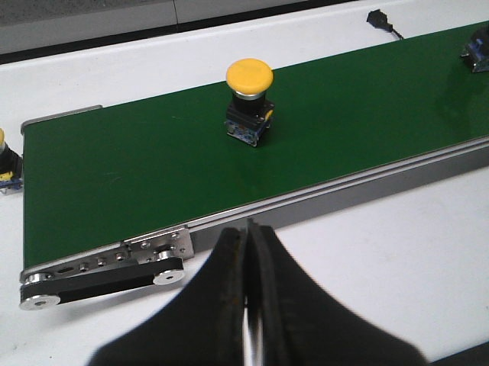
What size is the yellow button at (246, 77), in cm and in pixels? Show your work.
True span ≈ 3.6 cm
Edge pixels: (226, 77), (273, 77)
Apparent span = 273 − 226 = 47 px
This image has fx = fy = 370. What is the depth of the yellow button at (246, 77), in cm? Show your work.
Depth = focal length × true span / apparent span = 370 × 3.6 / 47 = 28.3 cm
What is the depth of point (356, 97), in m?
0.39
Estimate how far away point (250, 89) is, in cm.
28.3
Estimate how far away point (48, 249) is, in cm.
29.8
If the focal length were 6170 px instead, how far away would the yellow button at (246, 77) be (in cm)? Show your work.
Depth = focal length × true span / apparent span = 6170 × 3.6 / 47 = 472.6 cm
